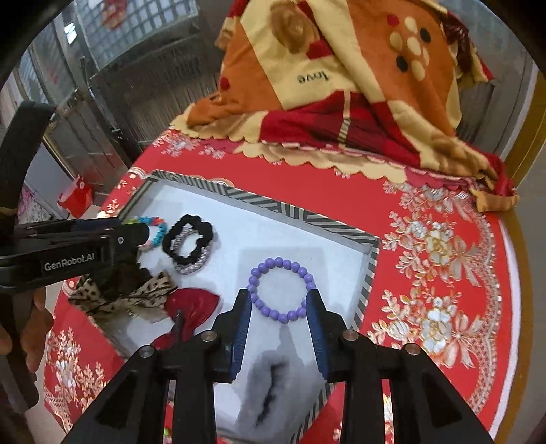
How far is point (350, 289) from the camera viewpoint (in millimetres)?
201

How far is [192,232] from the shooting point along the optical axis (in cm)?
25.1

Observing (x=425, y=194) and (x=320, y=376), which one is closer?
(x=320, y=376)

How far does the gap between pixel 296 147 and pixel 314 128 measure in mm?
45

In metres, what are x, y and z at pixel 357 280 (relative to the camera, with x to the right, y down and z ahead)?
(0.085, 0.040, 0.204)

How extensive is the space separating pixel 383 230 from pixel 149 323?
0.991 feet

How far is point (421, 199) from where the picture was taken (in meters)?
0.250

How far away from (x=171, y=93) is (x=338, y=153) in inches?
28.06

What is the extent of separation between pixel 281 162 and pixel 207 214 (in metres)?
0.136

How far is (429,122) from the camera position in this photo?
26.4 cm

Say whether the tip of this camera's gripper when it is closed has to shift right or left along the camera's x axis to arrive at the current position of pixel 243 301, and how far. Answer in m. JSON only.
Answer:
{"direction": "left", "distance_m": 0.018}

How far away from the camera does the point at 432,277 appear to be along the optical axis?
19.7cm

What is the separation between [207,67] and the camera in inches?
18.43

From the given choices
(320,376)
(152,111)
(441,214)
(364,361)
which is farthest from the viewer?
(152,111)

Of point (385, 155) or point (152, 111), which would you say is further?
point (152, 111)

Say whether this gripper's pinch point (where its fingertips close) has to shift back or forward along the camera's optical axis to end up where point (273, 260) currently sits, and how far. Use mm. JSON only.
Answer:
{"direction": "forward", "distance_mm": 91}

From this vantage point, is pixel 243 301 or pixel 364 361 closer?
pixel 364 361

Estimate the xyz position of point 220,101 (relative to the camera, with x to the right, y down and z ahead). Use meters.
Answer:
(-0.118, -0.305, 0.373)

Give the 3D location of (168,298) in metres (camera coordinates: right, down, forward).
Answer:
(-0.115, 0.061, 0.202)

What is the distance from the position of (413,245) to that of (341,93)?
0.283 meters

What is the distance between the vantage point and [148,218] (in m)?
0.266

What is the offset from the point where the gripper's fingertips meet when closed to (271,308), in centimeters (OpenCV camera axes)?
(-0.5, 2.8, 7.1)

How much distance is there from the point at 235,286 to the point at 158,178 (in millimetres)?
223

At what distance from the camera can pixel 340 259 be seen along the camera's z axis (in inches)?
8.54

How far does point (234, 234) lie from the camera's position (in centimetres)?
24.5

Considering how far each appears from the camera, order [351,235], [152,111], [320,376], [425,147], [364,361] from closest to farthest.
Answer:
[364,361] → [320,376] → [351,235] → [425,147] → [152,111]

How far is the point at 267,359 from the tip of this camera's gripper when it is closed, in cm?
5.4
